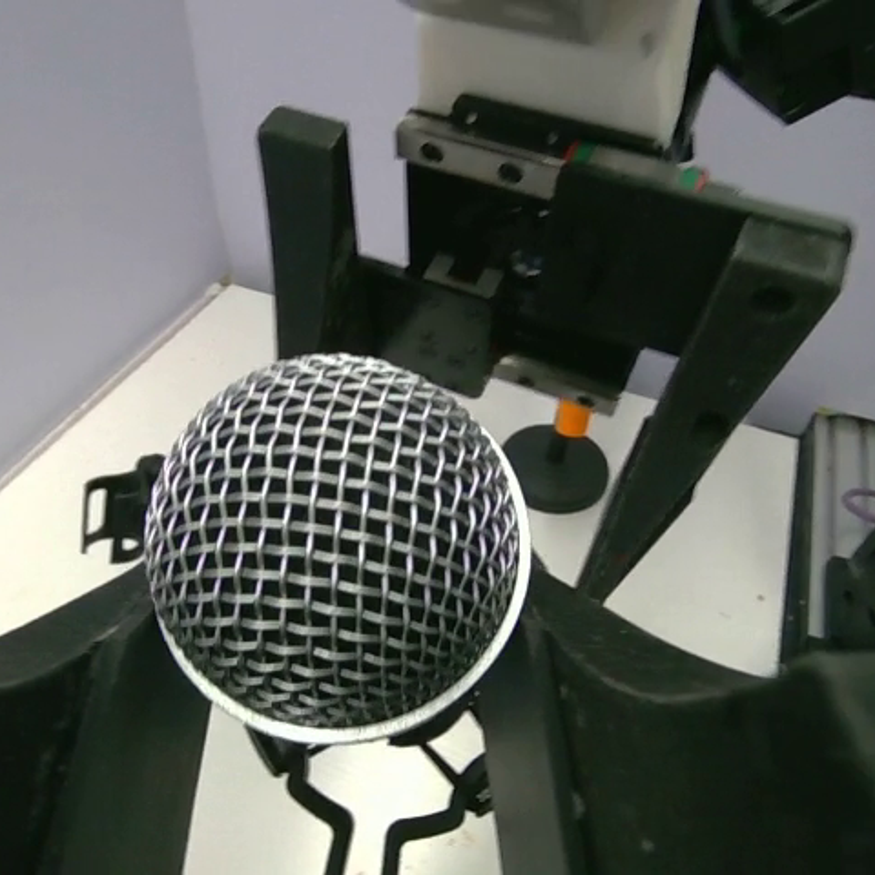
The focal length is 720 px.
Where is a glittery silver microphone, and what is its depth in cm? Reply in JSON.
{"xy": [339, 542], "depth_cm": 9.5}
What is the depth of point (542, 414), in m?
0.769
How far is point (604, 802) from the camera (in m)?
0.063
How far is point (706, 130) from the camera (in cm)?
63.1
